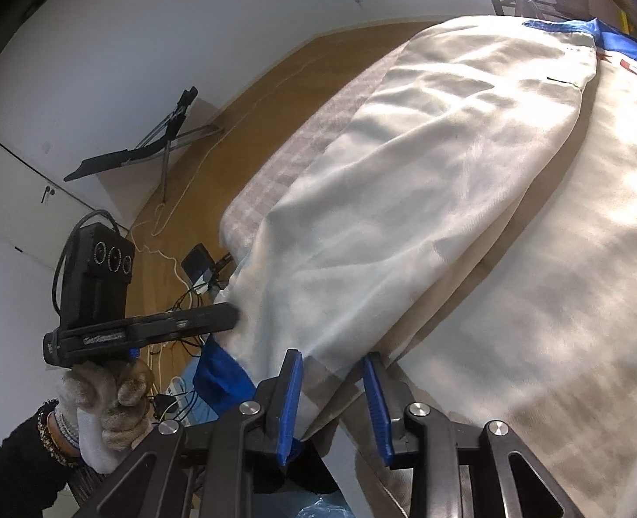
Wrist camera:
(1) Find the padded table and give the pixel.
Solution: (282, 174)
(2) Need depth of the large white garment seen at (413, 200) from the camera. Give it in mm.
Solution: Looks like 139 millimetres.
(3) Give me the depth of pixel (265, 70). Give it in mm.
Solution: It's about 1950 millimetres away.
